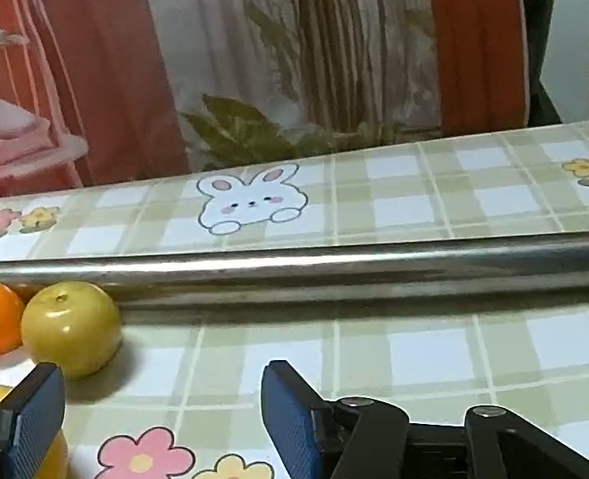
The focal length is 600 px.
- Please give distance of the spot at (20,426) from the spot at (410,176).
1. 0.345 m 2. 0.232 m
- 1.
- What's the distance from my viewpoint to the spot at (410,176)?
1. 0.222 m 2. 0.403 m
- 2.
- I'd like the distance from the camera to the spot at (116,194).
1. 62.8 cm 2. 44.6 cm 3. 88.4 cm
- 2.
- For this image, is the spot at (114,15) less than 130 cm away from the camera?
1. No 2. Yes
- 2.
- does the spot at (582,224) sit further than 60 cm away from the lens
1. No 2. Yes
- 1.
